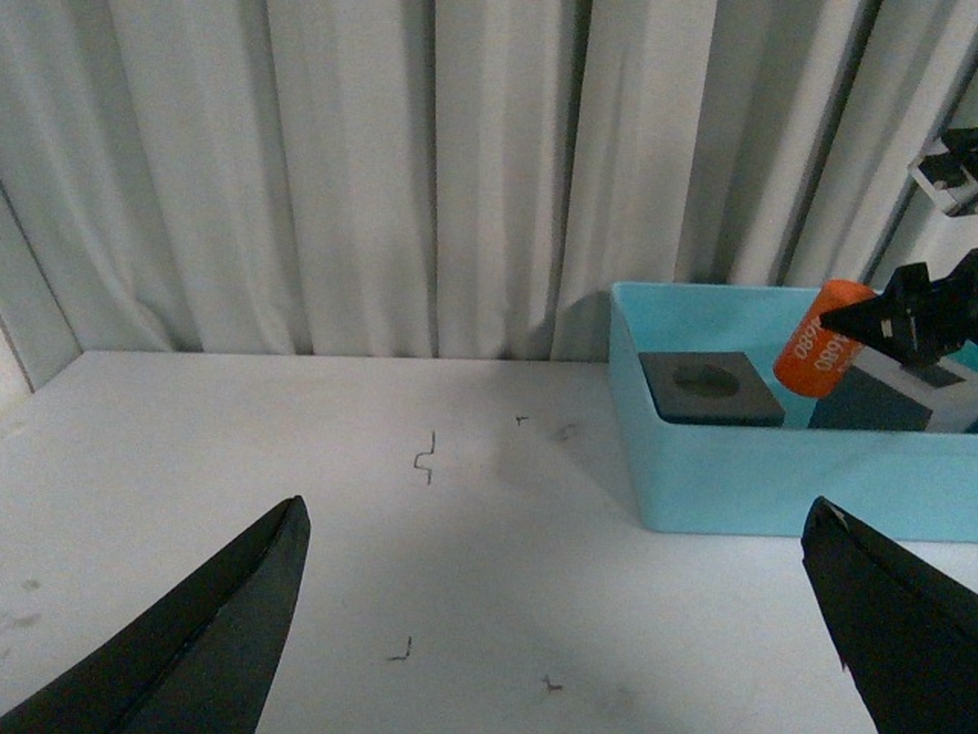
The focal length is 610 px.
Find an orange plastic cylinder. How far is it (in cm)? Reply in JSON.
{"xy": [816, 358], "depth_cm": 44.7}
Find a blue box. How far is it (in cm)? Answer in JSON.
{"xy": [905, 496], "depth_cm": 40.9}
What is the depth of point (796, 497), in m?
0.416
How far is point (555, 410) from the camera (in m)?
0.577
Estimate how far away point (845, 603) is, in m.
0.089
